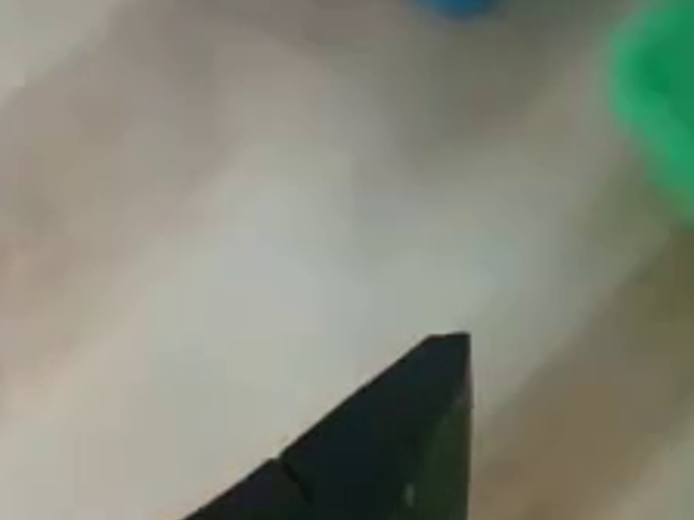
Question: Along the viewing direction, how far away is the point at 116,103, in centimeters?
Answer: approximately 19.4 centimeters

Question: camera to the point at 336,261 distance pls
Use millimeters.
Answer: approximately 187 millimeters

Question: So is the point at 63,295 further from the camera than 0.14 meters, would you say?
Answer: yes

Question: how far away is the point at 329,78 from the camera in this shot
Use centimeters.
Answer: approximately 19.1 centimeters

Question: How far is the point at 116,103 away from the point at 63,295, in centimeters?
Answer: approximately 3.6 centimeters

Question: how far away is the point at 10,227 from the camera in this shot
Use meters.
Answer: approximately 0.193 meters

